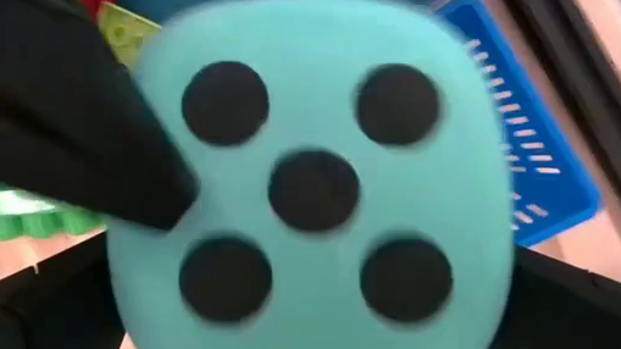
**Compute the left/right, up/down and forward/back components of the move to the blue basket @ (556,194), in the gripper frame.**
12.9 centimetres to the right, 2.2 centimetres down and 7.4 centimetres forward.

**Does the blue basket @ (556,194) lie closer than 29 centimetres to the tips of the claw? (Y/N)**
Y.

